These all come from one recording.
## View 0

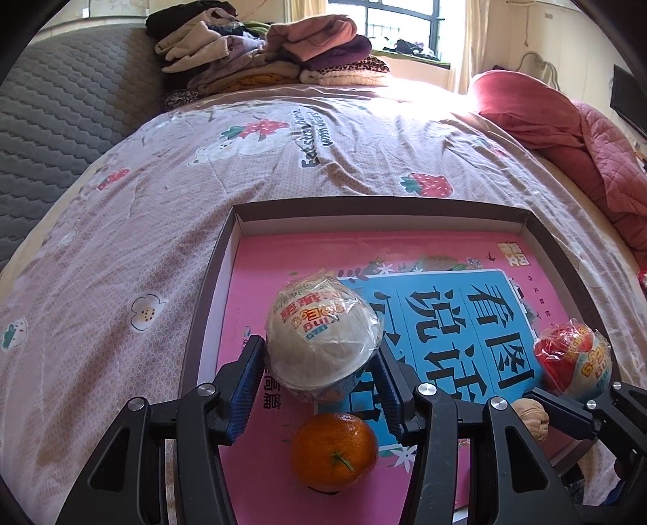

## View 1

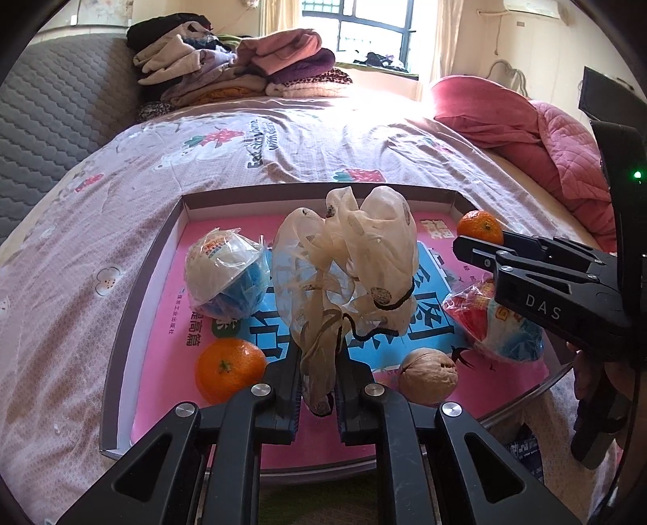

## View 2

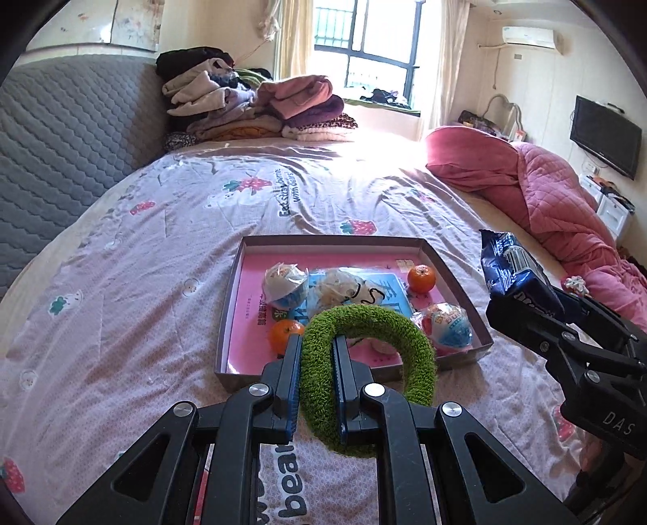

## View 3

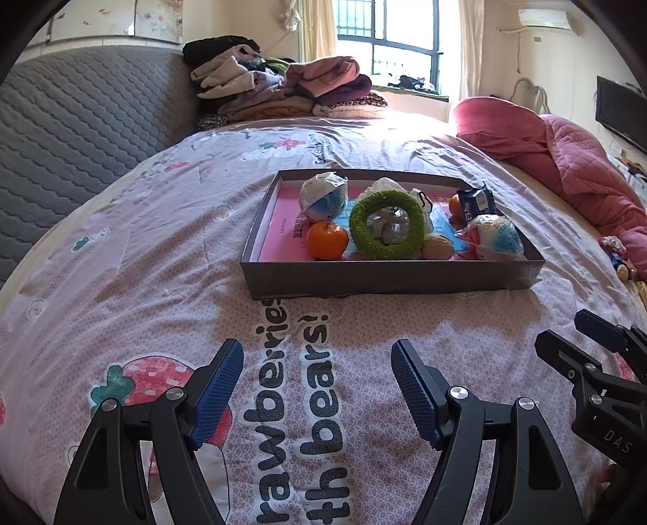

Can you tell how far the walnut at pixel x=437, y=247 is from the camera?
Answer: 20.6 centimetres
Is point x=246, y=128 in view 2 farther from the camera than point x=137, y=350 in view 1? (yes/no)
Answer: Yes
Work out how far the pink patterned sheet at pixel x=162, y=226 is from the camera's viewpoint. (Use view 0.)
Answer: 20.8 centimetres
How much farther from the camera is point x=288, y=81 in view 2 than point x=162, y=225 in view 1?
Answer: 72.9 centimetres
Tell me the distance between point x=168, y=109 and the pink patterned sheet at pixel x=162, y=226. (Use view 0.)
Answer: 96.6 centimetres
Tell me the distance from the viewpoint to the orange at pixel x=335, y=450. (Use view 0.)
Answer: 8.0 centimetres
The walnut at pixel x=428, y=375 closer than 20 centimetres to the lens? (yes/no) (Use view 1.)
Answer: Yes
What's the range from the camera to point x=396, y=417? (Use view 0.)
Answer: 7.2 centimetres
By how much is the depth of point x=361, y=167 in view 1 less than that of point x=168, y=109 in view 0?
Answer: 40.0 centimetres
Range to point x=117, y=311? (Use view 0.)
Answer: 14.4 centimetres
